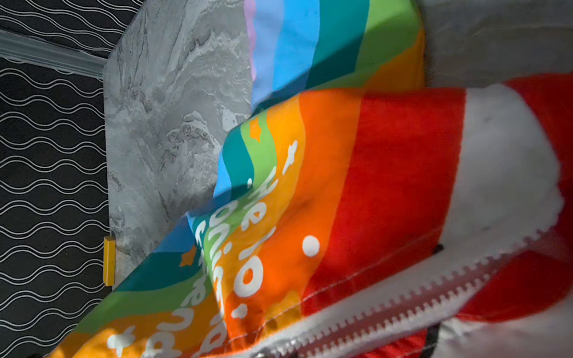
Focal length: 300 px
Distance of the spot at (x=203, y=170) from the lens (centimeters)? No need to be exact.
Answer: 34 cm
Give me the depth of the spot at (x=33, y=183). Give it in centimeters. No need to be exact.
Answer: 60 cm
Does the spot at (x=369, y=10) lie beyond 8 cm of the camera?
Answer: yes
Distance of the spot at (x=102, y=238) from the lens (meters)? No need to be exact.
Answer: 0.67 m
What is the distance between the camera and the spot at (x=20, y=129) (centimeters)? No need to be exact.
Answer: 61 cm
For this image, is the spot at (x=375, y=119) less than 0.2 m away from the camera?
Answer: yes
